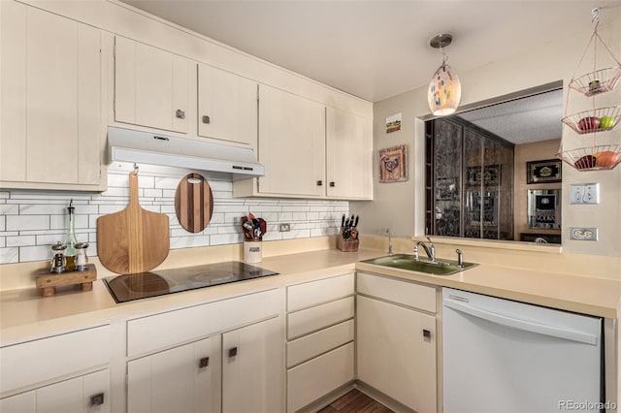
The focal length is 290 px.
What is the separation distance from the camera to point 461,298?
1.54 m

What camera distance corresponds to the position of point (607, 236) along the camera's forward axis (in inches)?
60.8

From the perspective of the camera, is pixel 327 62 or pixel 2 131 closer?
pixel 2 131

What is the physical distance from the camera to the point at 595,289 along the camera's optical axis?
1.38 metres

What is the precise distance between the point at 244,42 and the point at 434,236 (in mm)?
2007

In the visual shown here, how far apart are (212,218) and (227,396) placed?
1.07m

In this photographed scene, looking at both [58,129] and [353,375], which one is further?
[353,375]

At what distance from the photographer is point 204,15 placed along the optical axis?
153 cm

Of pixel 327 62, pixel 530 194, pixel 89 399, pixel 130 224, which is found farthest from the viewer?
pixel 530 194

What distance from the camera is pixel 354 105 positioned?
2576 millimetres

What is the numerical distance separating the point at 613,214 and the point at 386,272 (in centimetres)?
121

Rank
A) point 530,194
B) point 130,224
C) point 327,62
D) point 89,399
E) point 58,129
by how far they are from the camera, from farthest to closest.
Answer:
point 530,194 > point 327,62 > point 130,224 > point 58,129 > point 89,399

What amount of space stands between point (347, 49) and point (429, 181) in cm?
131

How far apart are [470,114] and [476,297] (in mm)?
1817

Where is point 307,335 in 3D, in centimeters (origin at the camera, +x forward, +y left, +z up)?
(177, 2, -79)

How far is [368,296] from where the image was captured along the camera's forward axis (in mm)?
1986

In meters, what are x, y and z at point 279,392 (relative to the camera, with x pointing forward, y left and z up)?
(1.65, 0.17, -1.05)

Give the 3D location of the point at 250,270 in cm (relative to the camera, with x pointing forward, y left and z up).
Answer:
(177, 36, -39)

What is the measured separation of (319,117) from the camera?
7.57 ft

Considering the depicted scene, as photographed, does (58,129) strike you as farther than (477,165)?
No

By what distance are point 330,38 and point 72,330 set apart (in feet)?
6.13

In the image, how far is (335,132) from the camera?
243 centimetres

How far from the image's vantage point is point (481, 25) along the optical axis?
158 centimetres
